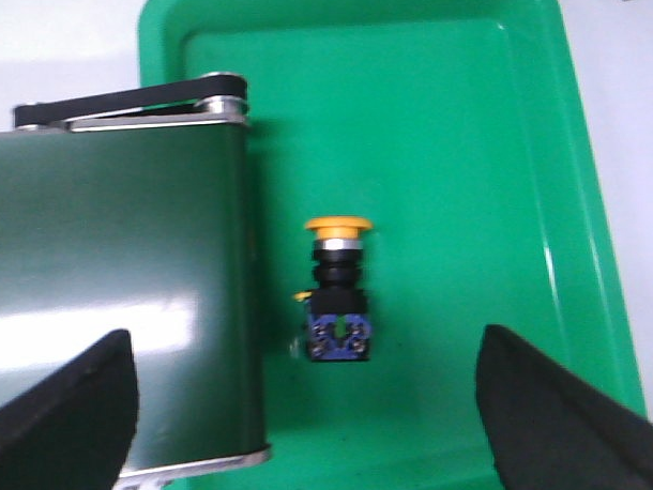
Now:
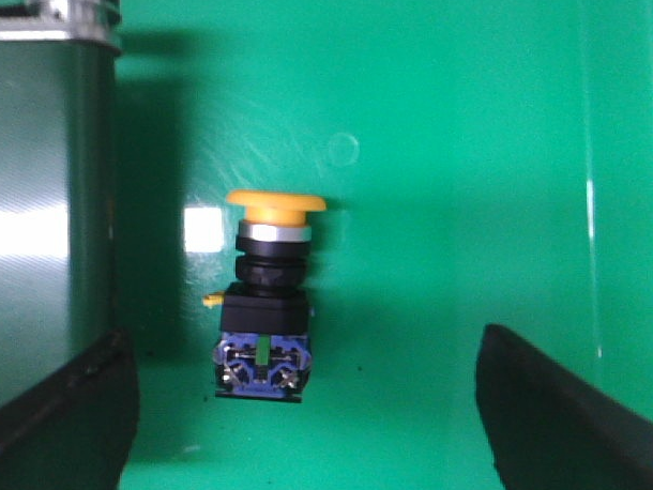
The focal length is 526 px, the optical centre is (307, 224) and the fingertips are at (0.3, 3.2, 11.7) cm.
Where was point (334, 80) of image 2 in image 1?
[361, 145]
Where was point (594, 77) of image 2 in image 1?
[531, 133]
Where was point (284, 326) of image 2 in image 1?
[353, 307]
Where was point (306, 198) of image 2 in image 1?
[360, 219]
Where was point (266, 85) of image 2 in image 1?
[317, 151]
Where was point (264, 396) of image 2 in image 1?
[344, 358]
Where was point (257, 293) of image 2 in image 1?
[332, 287]
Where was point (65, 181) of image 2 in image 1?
[225, 215]
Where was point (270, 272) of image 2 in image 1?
[341, 270]
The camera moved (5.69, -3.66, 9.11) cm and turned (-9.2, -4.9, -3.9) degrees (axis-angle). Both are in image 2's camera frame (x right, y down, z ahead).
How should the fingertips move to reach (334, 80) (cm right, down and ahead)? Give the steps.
In image 1: (361, 145)
Lens distortion: small
Without the rotation = (361, 145) rotated by (9.2, 4.9, 3.9) degrees = (419, 60)
Parallax in x = 419 - 334 = 85 px
Pixels from centre = 419 - 307 = 112 px
Depth = (focal length · move right - pixels from centre · move ahead) / parallax = (526 · 5.69 - 112 · 9.11) / 85 = (2992.94 - 1020.32) / 85 = 1972.62 / 85 = 23.2 cm
Right of the camera = (x - centre x) · depth / focal length = (334 - 307) · 23.2 / 526 = 1.2 cm
Down from the camera = (y - centre y) · depth / focal length = (80 - 224) · 23.2 / 526 = -6.4 cm
Offset = (right, down, depth) - fingertips = (1.2, -6.4, 23.2) - (0.3, 3.2, 11.7) = (0.9, -9.6, 11.5) cm
Is that point where the fingertips would close? no
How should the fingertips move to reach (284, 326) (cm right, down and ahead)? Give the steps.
In image 1: (353, 307)
Lens distortion: small
Without the rotation = (353, 307) rotated by (9.2, 4.9, 3.9) degrees = (395, 227)
Parallax in x = 395 - 284 = 111 px
Pixels from centre = 395 - 307 = 88 px
Depth = (focal length · move right - pixels from centre · move ahead) / parallax = (526 · 5.69 - 88 · 9.11) / 111 = (2992.94 - 801.68) / 111 = 2191.26 / 111 = 19.7 cm
Right of the camera = (x - centre x) · depth / focal length = (284 - 307) · 19.7 / 526 = -0.9 cm
Down from the camera = (y - centre y) · depth / focal length = (326 - 224) · 19.7 / 526 = 3.8 cm
Offset = (right, down, depth) - fingertips = (-0.9, 3.8, 19.7) - (0.3, 3.2, 11.7) = (-1.2, 0.6, 8.0) cm
Is that point where the fingertips would close? no
